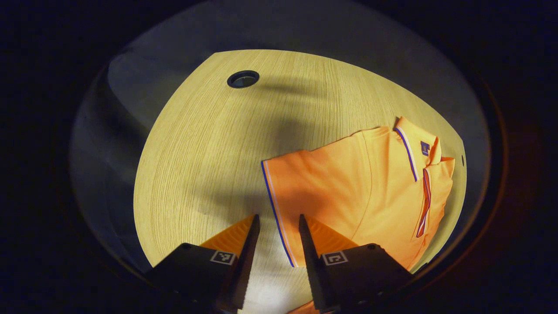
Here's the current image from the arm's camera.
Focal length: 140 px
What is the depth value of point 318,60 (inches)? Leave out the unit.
8.6
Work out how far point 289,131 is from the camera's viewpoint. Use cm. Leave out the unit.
17.2
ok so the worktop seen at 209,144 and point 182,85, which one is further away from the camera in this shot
point 182,85
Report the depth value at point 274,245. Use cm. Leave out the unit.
13.7
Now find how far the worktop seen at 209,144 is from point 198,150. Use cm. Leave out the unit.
1.9
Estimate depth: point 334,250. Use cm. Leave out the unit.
7.3
